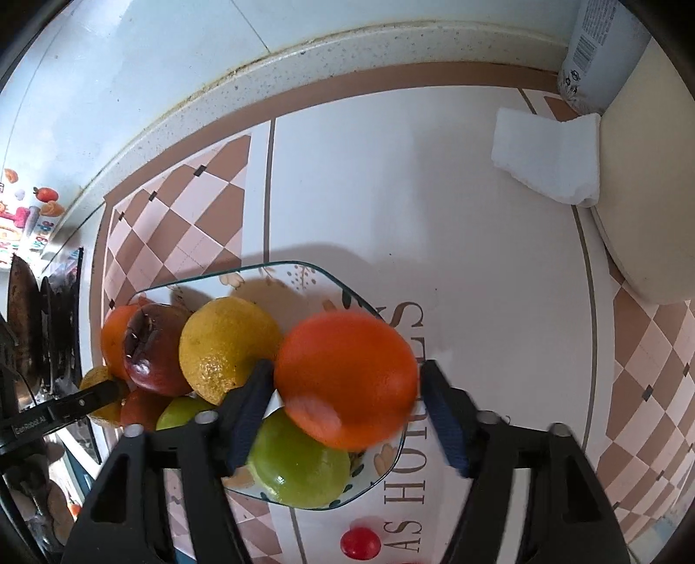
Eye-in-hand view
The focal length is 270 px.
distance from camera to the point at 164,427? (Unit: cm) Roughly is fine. Estimated at 13 cm.
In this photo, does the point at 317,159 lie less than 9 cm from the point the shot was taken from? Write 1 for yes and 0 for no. 0
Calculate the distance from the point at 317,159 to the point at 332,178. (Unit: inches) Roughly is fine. 1 in
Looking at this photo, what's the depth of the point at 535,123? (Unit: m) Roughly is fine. Maybe 0.13 m.
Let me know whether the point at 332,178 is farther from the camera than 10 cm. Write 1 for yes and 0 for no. 1
